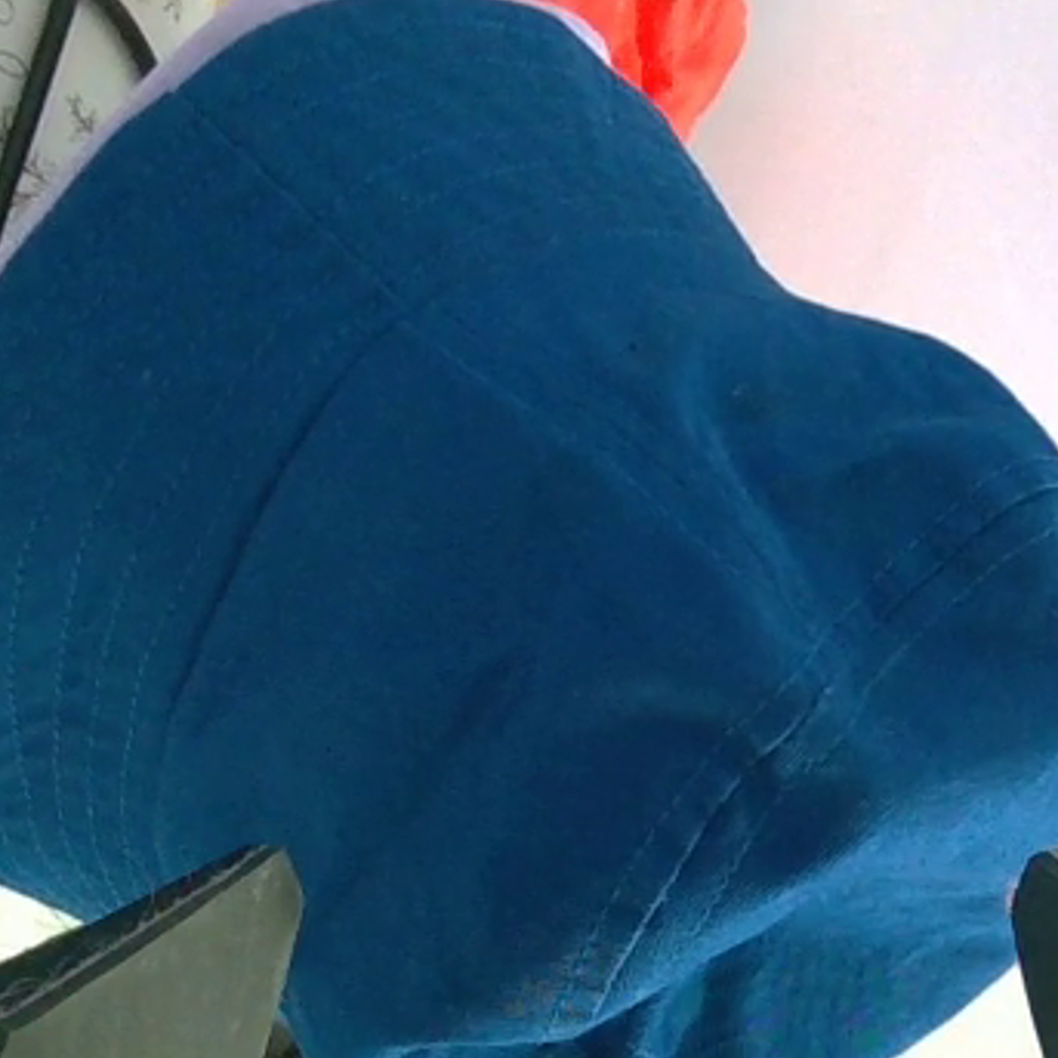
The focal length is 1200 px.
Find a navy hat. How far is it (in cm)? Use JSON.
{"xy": [396, 504], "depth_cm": 15.8}
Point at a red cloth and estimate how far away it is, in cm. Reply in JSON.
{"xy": [667, 16], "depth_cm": 52.2}
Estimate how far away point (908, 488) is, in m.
0.173
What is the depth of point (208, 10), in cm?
32.3
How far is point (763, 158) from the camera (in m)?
0.739
